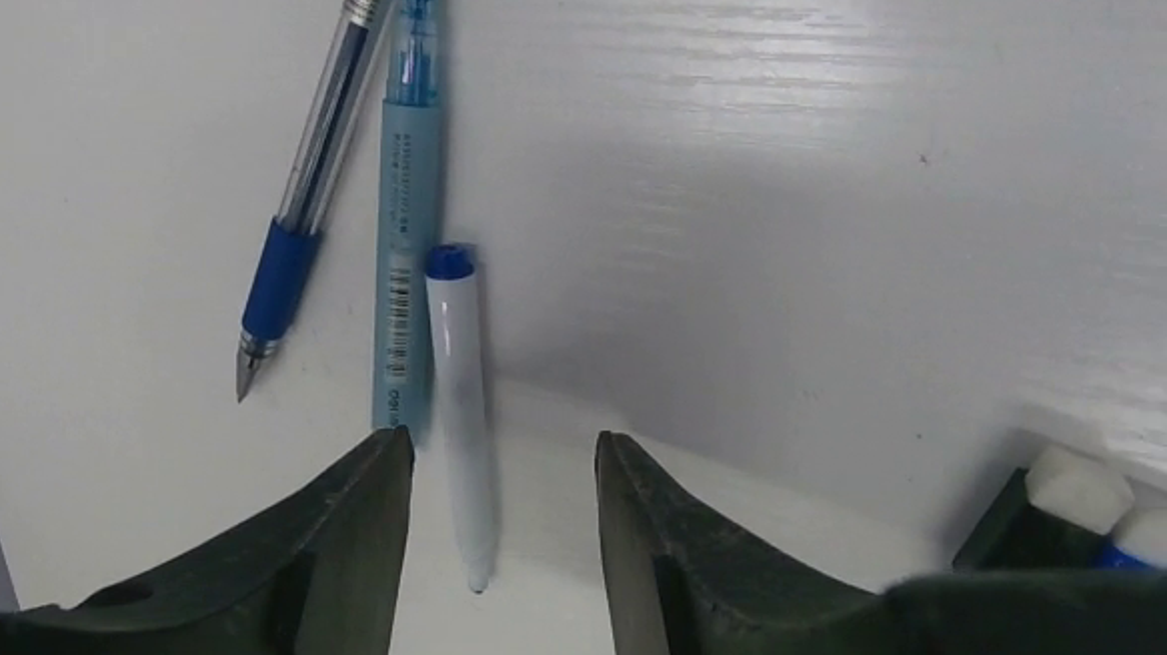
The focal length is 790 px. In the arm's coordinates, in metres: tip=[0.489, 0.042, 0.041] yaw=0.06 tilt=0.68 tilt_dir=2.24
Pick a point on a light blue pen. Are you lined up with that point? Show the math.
Light blue pen: at (403, 207)
Spot straight below the gripper: (537, 411)
Gap right in the image ~ -0.024 m
Gap up in the image ~ 0.043 m
Image right, in the arm's axes = (cos(yaw), sin(yaw)) = (cos(0.06), sin(0.06)) = (0.998, 0.060)
Image up, in the arm's axes = (-sin(yaw), cos(yaw)) = (-0.060, 0.998)
Move = gap right * image right + gap up * image up = -0.024 * (0.998, 0.060) + 0.043 * (-0.060, 0.998) = (-0.027, 0.041) m
New position = tip + move = (0.489, 0.042) + (-0.027, 0.041) = (0.462, 0.083) m
Distance to move = sqrt((-0.027)**2 + 0.041**2) = 0.049 m
Lined up (within 0.02 m)? 0.049 >= 0.02, so no
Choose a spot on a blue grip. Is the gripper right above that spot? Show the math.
Blue grip: at (281, 281)
Spot straight below the gripper: (537, 411)
Gap right in the image ~ -0.059 m
Gap up in the image ~ 0.025 m
Image right, in the arm's axes = (cos(yaw), sin(yaw)) = (cos(0.06), sin(0.06)) = (0.998, 0.060)
Image up, in the arm's axes = (-sin(yaw), cos(yaw)) = (-0.060, 0.998)
Move = gap right * image right + gap up * image up = -0.059 * (0.998, 0.060) + 0.025 * (-0.060, 0.998) = (-0.060, 0.021) m
New position = tip + move = (0.489, 0.042) + (-0.060, 0.021) = (0.429, 0.063) m
Distance to move = sqrt((-0.060)**2 + 0.021**2) = 0.064 m
Lined up (within 0.02 m)? 0.064 >= 0.02, so no
